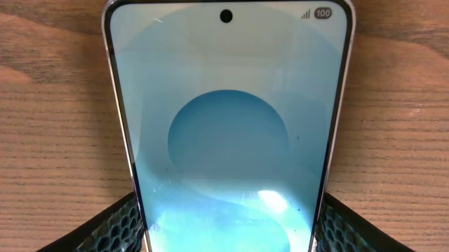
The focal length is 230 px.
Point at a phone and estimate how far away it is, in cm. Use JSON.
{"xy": [228, 67], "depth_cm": 6.4}
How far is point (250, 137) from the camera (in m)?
0.072
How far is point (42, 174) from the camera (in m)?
0.090
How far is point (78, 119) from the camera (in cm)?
8.1
